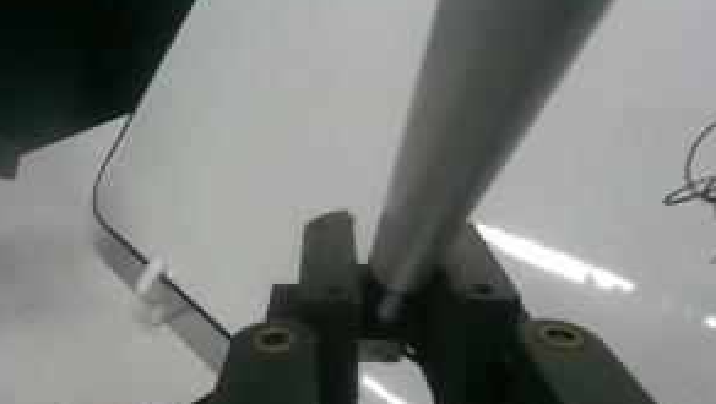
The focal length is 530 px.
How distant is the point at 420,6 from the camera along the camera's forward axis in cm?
26.6

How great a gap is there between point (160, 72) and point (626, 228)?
31.5 cm

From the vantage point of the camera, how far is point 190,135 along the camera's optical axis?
0.329m

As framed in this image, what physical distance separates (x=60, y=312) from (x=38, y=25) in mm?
374

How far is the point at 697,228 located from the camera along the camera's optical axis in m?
0.168

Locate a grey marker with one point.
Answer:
[494,89]

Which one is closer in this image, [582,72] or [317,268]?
[317,268]

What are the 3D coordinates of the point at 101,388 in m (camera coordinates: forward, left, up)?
(0.273, 0.136, -0.099)

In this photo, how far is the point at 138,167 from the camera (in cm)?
34.9

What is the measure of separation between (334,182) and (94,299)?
0.192 meters

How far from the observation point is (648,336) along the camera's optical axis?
165 mm

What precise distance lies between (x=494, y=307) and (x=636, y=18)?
0.174m

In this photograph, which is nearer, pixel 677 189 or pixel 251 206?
pixel 677 189

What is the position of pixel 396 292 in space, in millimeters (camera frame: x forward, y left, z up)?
(93, -7, -16)

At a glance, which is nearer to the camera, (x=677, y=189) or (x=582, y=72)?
(x=677, y=189)

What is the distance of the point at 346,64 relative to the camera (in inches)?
10.87

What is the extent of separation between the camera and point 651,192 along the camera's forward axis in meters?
0.179

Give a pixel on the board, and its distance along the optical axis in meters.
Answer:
(310, 89), 0.284 meters

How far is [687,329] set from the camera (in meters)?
0.160
